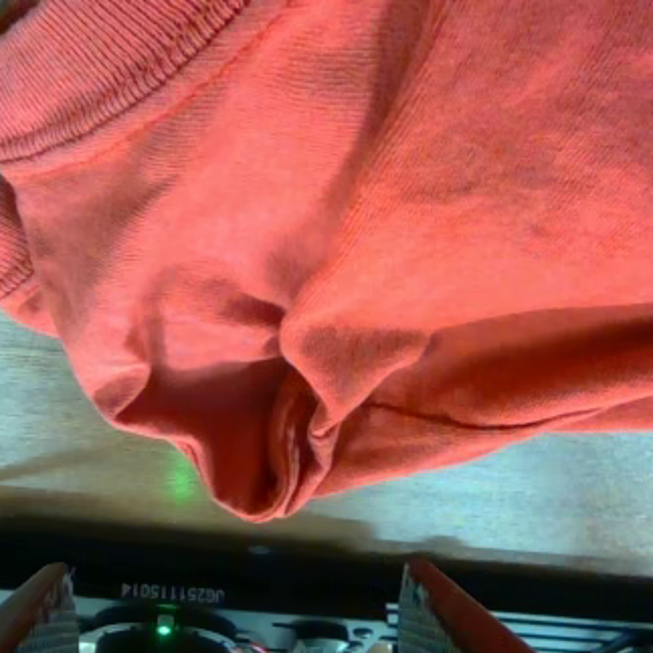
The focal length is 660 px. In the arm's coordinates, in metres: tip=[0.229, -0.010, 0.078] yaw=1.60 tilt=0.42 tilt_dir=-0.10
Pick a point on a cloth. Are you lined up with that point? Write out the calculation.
Cloth: at (399, 233)
Going straight down, the gripper lands at: (263, 230)
Offset right in the picture ~ 0.029 m
Offset up in the picture ~ 0.003 m
Picture right, in the arm's axes = (cos(yaw), sin(yaw)) = (cos(1.60), sin(1.60)) = (-0.029, 1.000)
Picture up, in the arm's axes = (-sin(yaw), cos(yaw)) = (-1.000, -0.029)
Move = offset right * picture right + offset up * picture up = 0.029 * (-0.029, 1.000) + 0.003 * (-1.000, -0.029) = (-0.004, 0.029) m
New position = tip + move = (0.229, -0.010) + (-0.004, 0.029) = (0.225, 0.019) m
Length of the move = sqrt((-0.004)**2 + 0.029**2) = 0.029 m
Lined up (within 0.02 m)? 0.029 >= 0.02, so no
